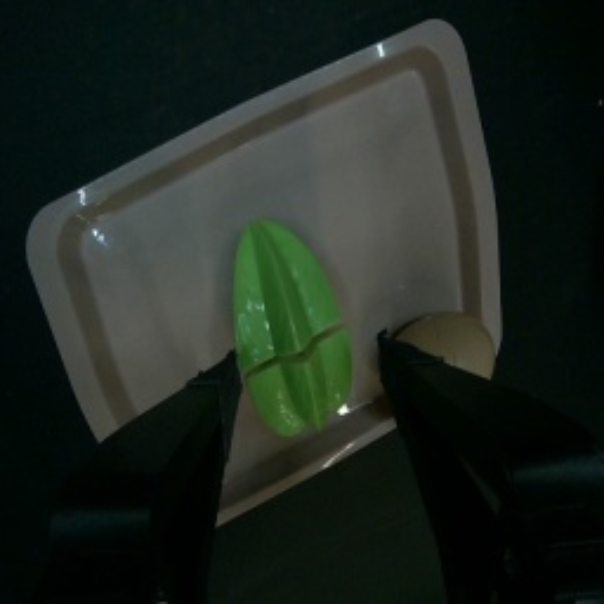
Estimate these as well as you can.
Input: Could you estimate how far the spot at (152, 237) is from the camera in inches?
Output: 6.9 in.
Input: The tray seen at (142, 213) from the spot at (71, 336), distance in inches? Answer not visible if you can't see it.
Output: 2.1 in.
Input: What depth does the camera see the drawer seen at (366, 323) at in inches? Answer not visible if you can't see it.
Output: not visible
